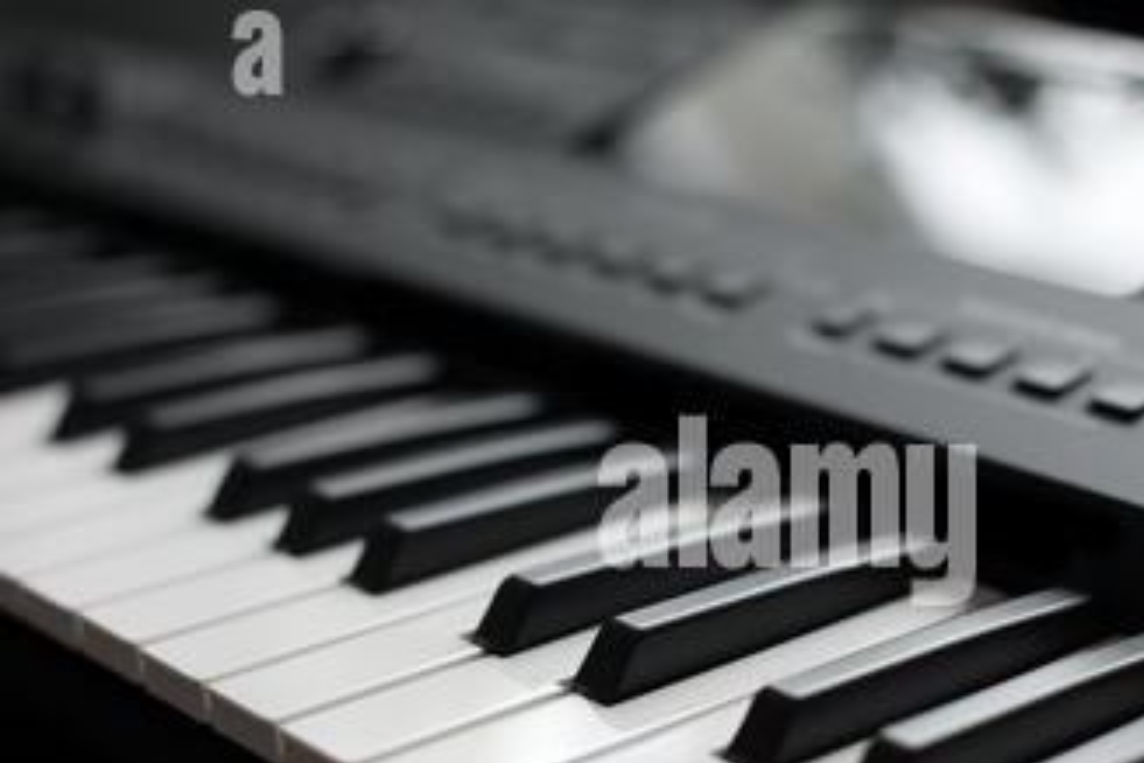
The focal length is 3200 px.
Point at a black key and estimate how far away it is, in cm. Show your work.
Pixel: (907, 677)
Edge pixels: (729, 747), (1089, 607)
Span in the image = √((1089 − 729)² + (747 − 607)²) = 386 px
True span ≈ 6.4 cm
Depth = focal length × true span / span in the image = 3200 × 6.4 / 386 = 53.1 cm
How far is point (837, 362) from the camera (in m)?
0.62
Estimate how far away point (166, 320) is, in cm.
73.9
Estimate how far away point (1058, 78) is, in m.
0.74
